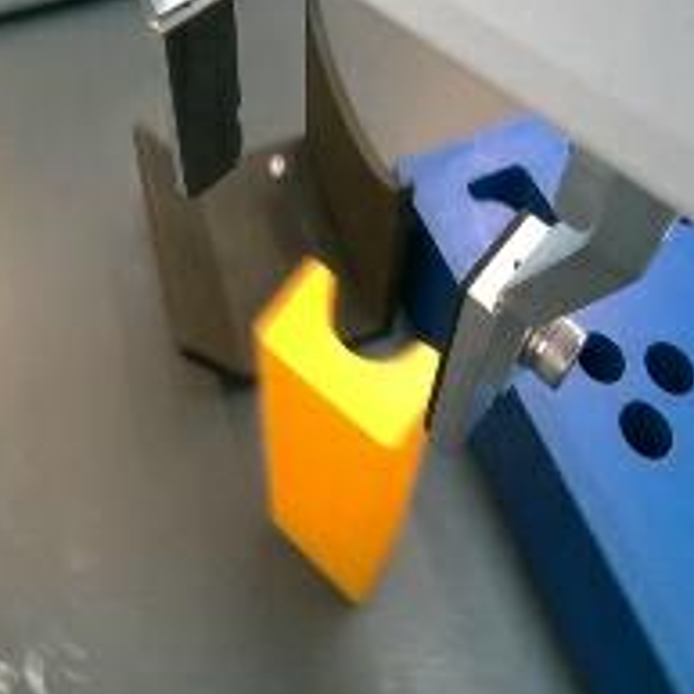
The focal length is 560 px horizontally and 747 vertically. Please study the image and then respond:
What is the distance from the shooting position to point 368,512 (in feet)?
0.580

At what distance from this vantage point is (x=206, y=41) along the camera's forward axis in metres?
0.136

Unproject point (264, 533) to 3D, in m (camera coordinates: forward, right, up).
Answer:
(0.238, -0.036, -0.061)

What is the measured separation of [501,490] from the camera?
0.809ft

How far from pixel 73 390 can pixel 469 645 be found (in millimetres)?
200

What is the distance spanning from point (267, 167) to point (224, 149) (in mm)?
180

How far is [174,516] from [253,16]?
11.61 inches

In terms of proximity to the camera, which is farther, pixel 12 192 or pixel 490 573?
pixel 12 192

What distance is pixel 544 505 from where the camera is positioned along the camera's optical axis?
0.218m

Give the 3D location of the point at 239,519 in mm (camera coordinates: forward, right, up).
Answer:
(240, -47, -57)

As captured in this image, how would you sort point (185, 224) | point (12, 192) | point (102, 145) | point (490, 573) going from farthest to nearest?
point (102, 145) → point (12, 192) → point (185, 224) → point (490, 573)

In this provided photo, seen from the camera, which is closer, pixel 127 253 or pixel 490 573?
pixel 490 573

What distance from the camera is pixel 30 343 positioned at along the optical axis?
0.896 ft

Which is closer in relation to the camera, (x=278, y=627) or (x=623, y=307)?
(x=278, y=627)

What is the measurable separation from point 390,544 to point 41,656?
0.144 meters

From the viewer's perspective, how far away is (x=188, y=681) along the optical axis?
0.683 feet

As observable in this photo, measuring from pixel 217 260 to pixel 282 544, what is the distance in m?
0.122

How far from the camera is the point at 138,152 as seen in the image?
0.288 m

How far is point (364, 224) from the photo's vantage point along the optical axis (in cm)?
27.5

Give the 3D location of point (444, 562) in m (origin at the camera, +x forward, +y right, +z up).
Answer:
(0.238, 0.041, -0.068)

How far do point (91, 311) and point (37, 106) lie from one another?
14.6 cm

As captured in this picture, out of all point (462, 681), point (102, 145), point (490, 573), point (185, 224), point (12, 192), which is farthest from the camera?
point (102, 145)

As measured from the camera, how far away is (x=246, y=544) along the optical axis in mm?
235
